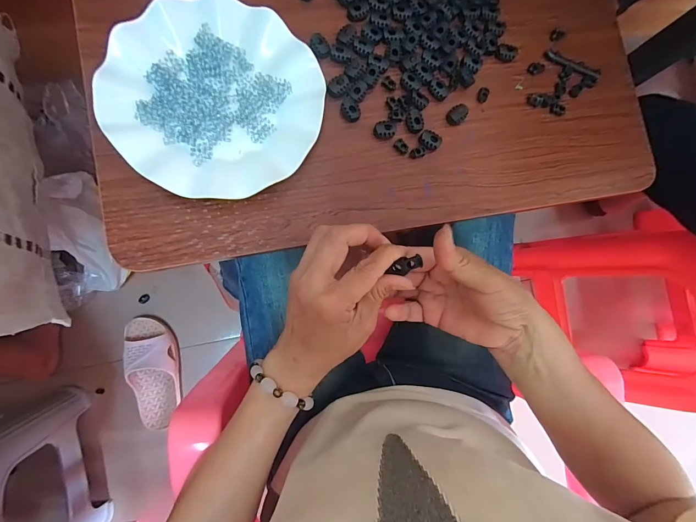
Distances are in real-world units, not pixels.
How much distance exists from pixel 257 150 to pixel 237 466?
27.2 centimetres

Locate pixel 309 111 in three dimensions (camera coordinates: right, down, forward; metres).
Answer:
(-0.036, -0.138, 0.315)

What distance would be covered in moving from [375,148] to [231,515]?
13.65 inches

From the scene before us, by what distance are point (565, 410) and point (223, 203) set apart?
34.8 cm

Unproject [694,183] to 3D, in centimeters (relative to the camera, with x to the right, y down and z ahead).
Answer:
(50.9, -11.3, 51.4)

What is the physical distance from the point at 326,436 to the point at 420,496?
0.394ft

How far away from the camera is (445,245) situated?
24.9 cm

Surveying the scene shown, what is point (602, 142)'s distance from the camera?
394mm

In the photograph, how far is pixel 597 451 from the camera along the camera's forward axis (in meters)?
0.283

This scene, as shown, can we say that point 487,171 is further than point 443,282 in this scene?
Yes

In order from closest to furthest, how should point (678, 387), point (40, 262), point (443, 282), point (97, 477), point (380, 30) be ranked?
point (443, 282) < point (380, 30) < point (40, 262) < point (678, 387) < point (97, 477)

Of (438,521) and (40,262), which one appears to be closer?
(438,521)

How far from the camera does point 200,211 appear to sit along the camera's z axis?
1.014ft

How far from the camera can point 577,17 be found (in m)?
0.389

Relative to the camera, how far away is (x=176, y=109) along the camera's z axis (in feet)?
0.986

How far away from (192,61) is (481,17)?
0.302 m

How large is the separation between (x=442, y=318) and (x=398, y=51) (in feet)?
0.891

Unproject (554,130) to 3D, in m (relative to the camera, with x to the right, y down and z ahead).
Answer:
(0.226, -0.143, 0.381)

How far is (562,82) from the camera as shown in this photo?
385 millimetres

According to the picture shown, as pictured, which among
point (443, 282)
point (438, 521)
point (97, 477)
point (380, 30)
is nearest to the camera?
point (438, 521)

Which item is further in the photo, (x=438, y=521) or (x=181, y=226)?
(x=181, y=226)

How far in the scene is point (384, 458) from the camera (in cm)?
23.7

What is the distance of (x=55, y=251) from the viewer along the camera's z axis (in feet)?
2.051
